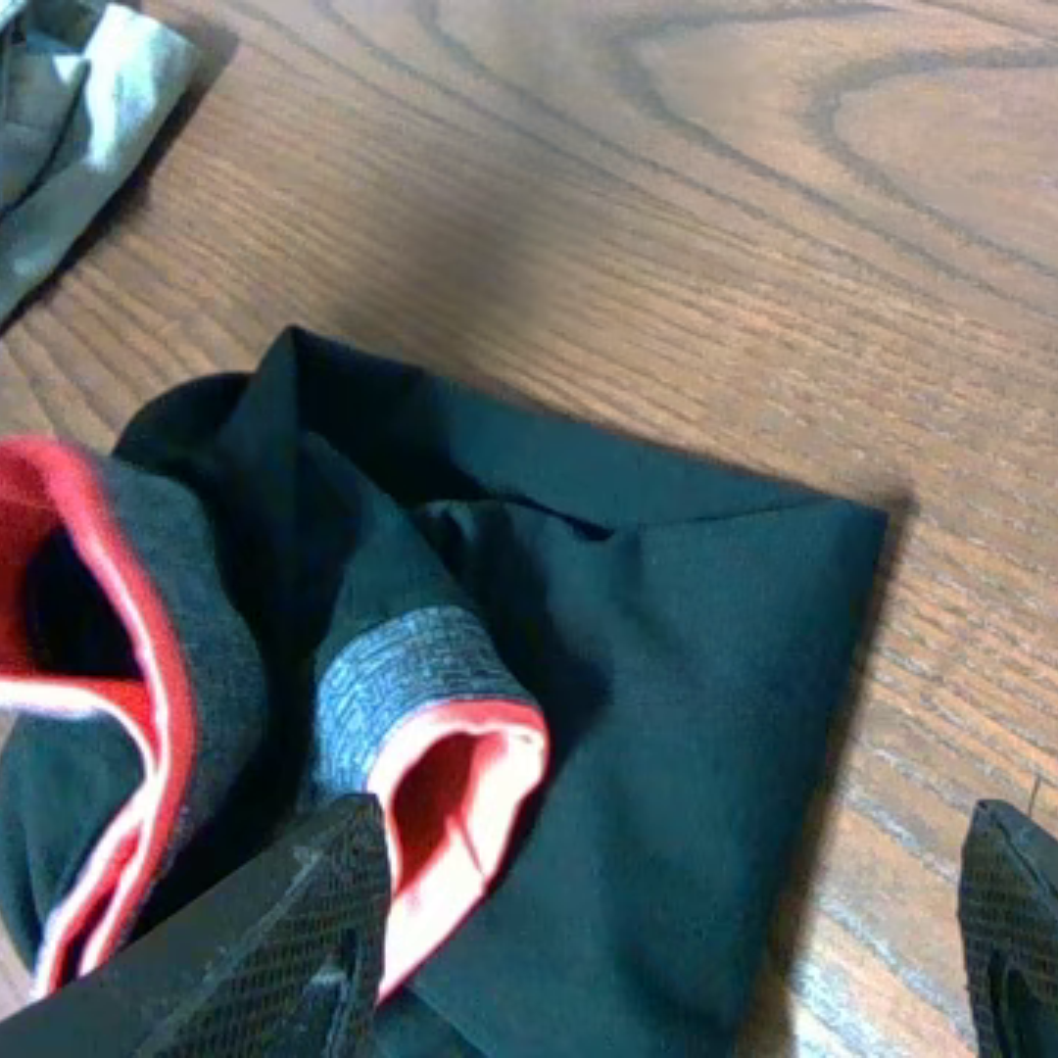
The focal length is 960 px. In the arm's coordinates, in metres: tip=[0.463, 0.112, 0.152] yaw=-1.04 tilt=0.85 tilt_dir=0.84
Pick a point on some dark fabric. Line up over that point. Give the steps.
Dark fabric: at (662, 574)
Spot straight below the gripper: (889, 886)
Offset right in the picture ≈ -0.052 m
Offset up in the picture ≈ 0.079 m
Picture right, in the arm's axes = (cos(yaw), sin(yaw)) = (cos(-1.04), sin(-1.04)) = (0.506, -0.862)
Picture up, in the arm's axes = (-sin(yaw), cos(yaw)) = (0.862, 0.506)
Move = offset right × picture right + offset up × picture up = -0.052 × (0.506, -0.862) + 0.079 × (0.862, 0.506) = (0.042, 0.085) m
New position = tip + move = (0.463, 0.112) + (0.042, 0.085) = (0.505, 0.197) m
Distance to move = √(0.042² + 0.085²) = 0.095 m
Already lined up (within 0.02 m)? 0.095 ≥ 0.02, so no
